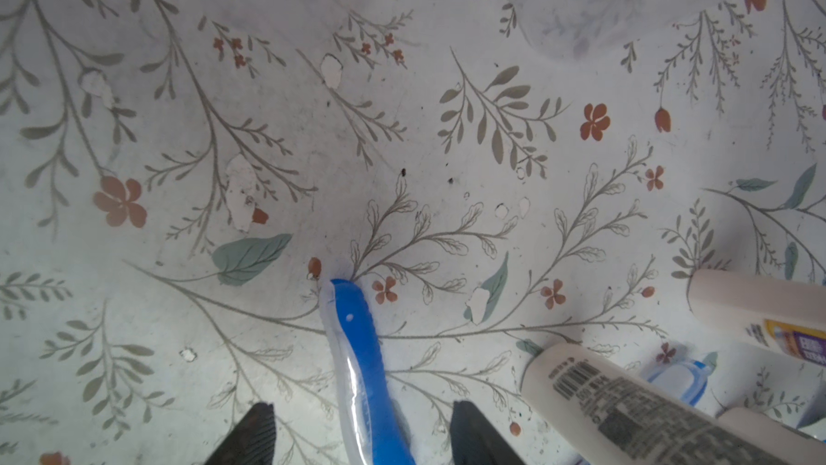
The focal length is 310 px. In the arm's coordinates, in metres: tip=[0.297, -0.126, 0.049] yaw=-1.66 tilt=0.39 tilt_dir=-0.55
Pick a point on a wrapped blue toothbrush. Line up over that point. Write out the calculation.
Wrapped blue toothbrush: at (370, 385)
Spot straight below the gripper: (356, 360)
Offset right in the image: about 0.006 m
Offset up in the image: about -0.011 m
Image right, in the arm's axes = (cos(yaw), sin(yaw)) = (cos(-1.66), sin(-1.66)) = (-0.089, -0.996)
Image up, in the arm's axes = (-sin(yaw), cos(yaw)) = (0.996, -0.089)
Move = offset right * image right + offset up * image up = 0.006 * (-0.089, -0.996) + (-0.011) * (0.996, -0.089) = (-0.011, -0.005) m
Goal = tip + move = (0.297, -0.126) + (-0.011, -0.005) = (0.286, -0.131) m
Length of the move = sqrt((-0.011)^2 + (-0.005)^2) = 0.012 m
Already lined up (within 0.02 m)? 0.012 < 0.02, so yes
